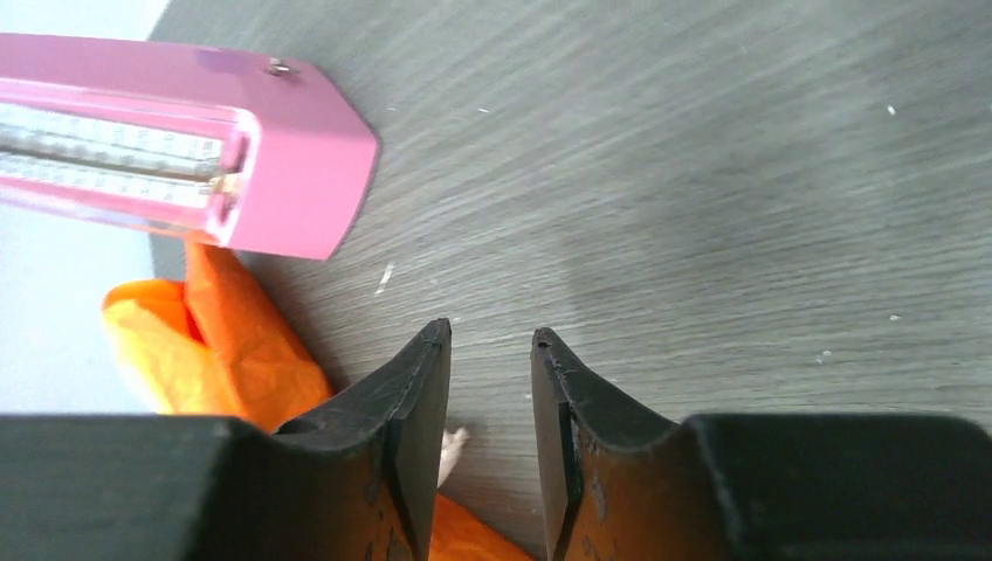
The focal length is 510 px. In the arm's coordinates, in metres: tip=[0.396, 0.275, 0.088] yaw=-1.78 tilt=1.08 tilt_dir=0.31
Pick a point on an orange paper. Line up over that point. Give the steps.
Orange paper: at (215, 359)
Going straight down, the gripper lands at: (607, 324)
Offset right in the image ≈ -0.200 m
Offset up in the image ≈ -0.028 m
Image right, in the arm's axes = (cos(yaw), sin(yaw)) = (cos(-1.78), sin(-1.78)) = (-0.208, -0.978)
Image up, in the arm's axes = (-sin(yaw), cos(yaw)) = (0.978, -0.208)
Move = offset right × image right + offset up × image up = -0.200 × (-0.208, -0.978) + (-0.028) × (0.978, -0.208) = (0.014, 0.201) m
Target = tip + move = (0.396, 0.275) + (0.014, 0.201) = (0.410, 0.476) m
Length of the move = √(0.014² + 0.201²) = 0.201 m
Lined up before the move (within 0.02 m)? 0.201 ≥ 0.02, so no
